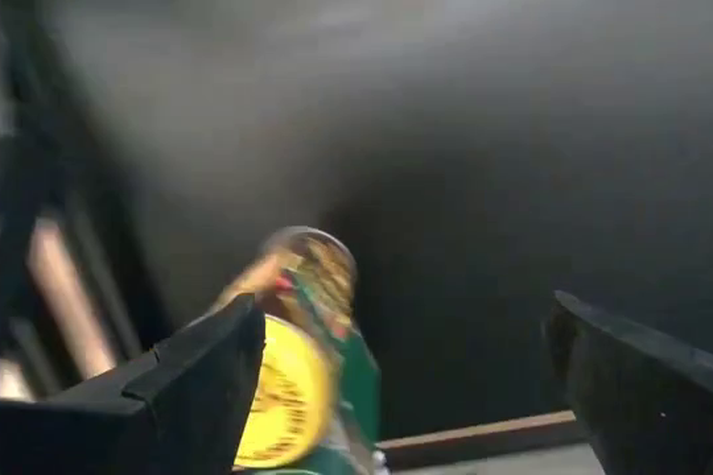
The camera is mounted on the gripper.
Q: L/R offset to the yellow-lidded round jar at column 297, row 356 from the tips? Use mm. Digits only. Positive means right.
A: -29
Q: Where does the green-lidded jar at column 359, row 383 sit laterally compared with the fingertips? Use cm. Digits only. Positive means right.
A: -1.2
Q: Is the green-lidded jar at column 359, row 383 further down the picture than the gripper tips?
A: yes
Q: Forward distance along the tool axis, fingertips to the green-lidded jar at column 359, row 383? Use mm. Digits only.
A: 56
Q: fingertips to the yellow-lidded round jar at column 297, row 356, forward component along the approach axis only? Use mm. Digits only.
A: 6
